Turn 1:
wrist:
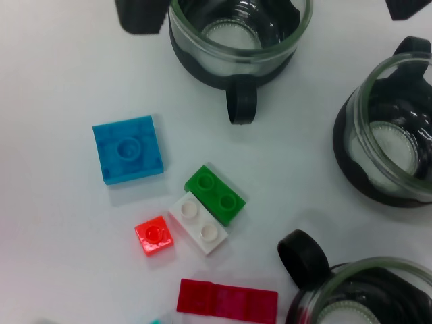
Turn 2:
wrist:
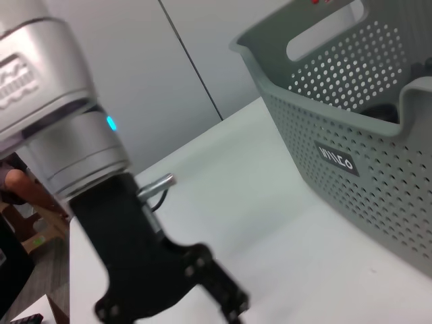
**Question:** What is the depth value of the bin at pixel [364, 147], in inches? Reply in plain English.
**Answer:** The depth is 11.5 inches.

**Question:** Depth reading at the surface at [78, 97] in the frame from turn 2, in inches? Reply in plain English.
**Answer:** That's 10.4 inches.

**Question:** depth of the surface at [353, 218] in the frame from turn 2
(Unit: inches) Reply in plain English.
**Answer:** About 15.7 inches.

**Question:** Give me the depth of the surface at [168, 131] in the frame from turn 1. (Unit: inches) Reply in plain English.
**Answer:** The camera is 9.2 inches from the surface at [168, 131] in the frame from turn 1.

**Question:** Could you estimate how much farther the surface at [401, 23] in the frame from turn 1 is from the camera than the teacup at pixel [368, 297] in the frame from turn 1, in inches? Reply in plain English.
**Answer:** I'd say 2.7 inches.

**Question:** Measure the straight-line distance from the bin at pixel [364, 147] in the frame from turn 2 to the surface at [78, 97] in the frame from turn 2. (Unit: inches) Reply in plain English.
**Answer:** Just about 7.8 inches.

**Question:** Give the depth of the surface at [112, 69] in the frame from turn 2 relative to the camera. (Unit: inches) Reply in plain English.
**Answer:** 30.4 inches from the camera.

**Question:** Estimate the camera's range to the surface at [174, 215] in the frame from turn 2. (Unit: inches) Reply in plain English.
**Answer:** Somewhere near 23.6 inches.

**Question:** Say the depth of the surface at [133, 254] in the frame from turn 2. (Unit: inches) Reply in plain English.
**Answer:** I'd say 11.7 inches.

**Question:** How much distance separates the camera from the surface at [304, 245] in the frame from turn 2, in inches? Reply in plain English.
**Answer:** The camera is 16.8 inches from the surface at [304, 245] in the frame from turn 2.

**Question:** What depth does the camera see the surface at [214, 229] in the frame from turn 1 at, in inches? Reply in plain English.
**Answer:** Maybe 8.3 inches.

